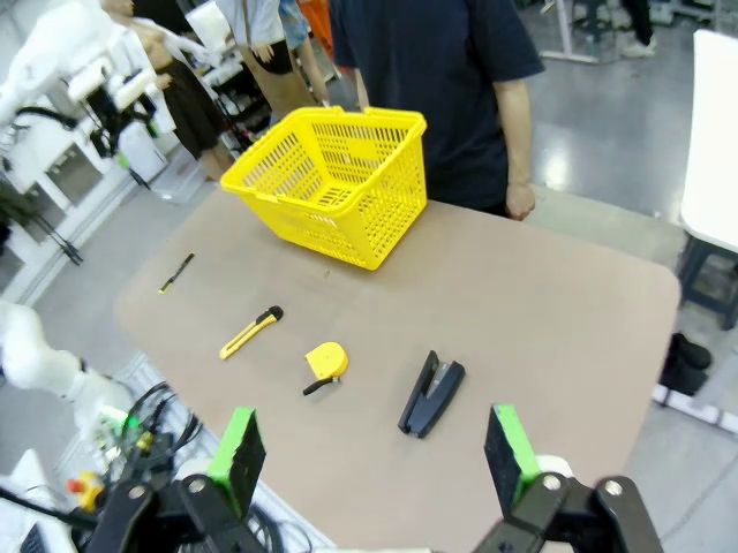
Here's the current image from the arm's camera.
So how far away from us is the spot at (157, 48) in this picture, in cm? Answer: Maybe 188.4 centimeters.
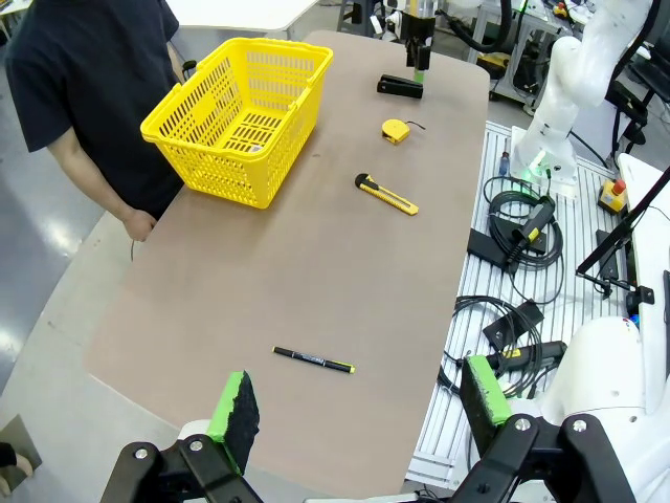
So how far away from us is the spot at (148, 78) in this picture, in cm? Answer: Maybe 71.3 centimeters.
